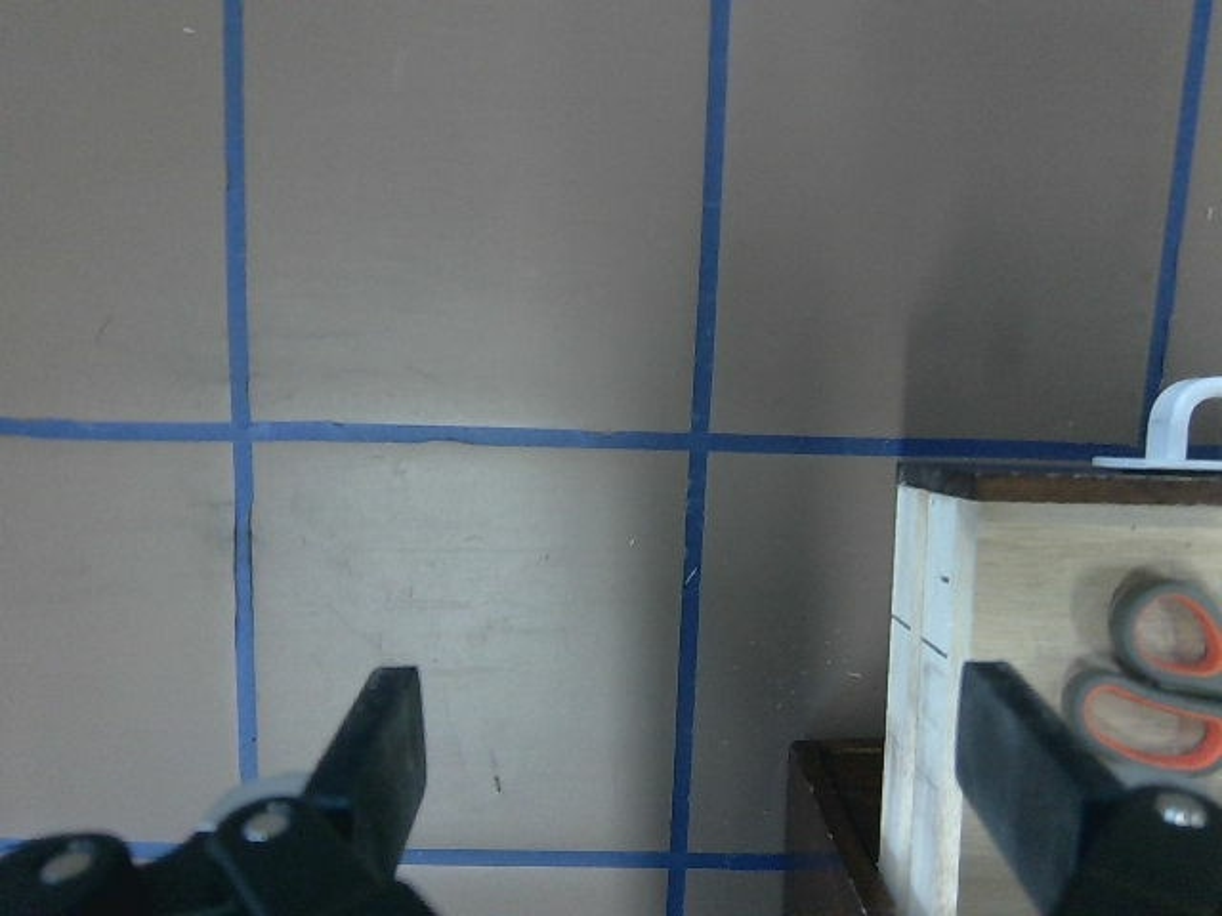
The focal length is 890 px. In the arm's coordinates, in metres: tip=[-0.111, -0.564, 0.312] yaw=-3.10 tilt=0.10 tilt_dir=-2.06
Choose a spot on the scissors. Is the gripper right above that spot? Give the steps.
Scissors: at (1152, 714)
Going straight down, the gripper lands at: (632, 458)
Gap right in the picture ≈ 0.207 m
Gap up in the picture ≈ -0.097 m
Picture right, in the arm's axes = (cos(yaw), sin(yaw)) = (cos(-3.10), sin(-3.10)) = (-0.999, -0.042)
Picture up, in the arm's axes = (-sin(yaw), cos(yaw)) = (0.042, -0.999)
Move = gap right × picture right + gap up × picture up = 0.207 × (-0.999, -0.042) + (-0.097) × (0.042, -0.999) = (-0.211, 0.088) m
Target = tip + move = (-0.111, -0.564) + (-0.211, 0.088) = (-0.322, -0.476) m
Distance to move = √((-0.211)² + 0.088²) = 0.229 m
Lined up (within 0.02 m)? 0.229 ≥ 0.02, so no
